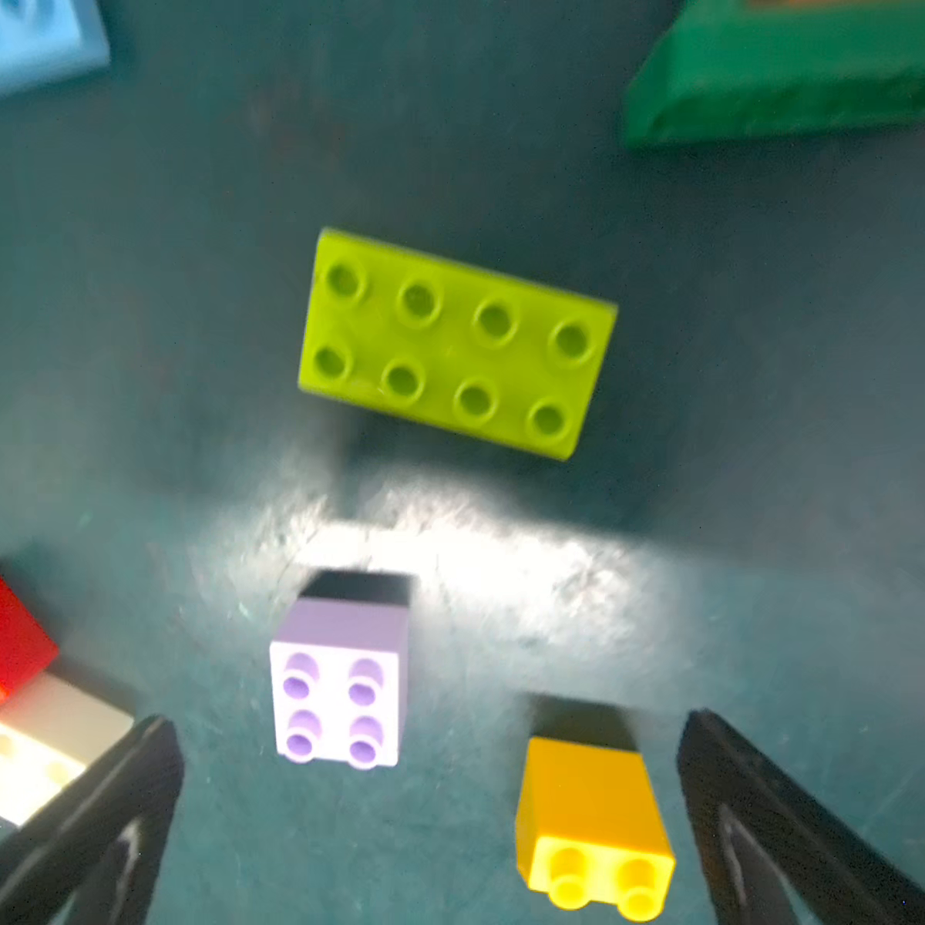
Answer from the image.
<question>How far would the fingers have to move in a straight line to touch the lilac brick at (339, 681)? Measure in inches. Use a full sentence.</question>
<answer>Distance from the claw tips to the lilac brick at (339, 681) is estimated at 1.6 inches.</answer>
